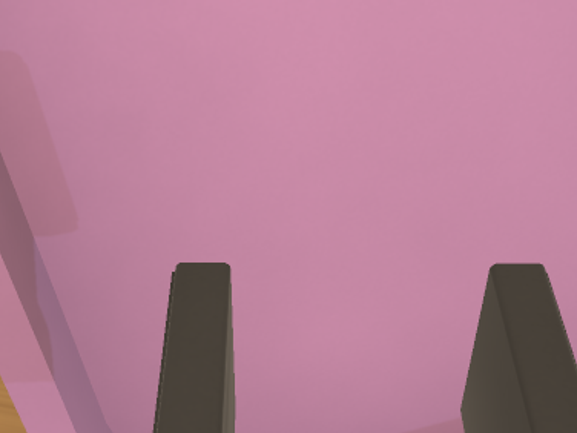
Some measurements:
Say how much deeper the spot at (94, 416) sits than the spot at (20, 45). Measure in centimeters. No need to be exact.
3 centimeters
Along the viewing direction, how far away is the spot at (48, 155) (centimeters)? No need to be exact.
13 centimeters
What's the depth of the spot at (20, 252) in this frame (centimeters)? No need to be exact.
12 centimeters
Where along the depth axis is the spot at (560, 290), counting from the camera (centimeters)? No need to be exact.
16 centimeters
